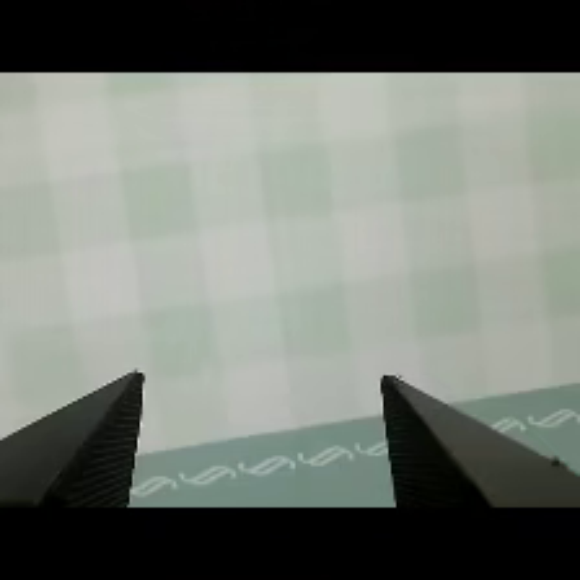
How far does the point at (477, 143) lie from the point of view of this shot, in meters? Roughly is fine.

Approx. 0.36 metres.

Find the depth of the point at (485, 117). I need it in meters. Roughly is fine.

Approx. 0.36 metres.

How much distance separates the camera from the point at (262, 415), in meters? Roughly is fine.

Approx. 0.36 metres.

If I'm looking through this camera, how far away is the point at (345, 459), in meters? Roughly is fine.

Approx. 0.36 metres.

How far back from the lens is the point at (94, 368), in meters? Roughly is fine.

Approx. 0.35 metres.

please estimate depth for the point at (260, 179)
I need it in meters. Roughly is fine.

Approx. 0.35 metres.

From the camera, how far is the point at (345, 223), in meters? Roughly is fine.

Approx. 0.36 metres.

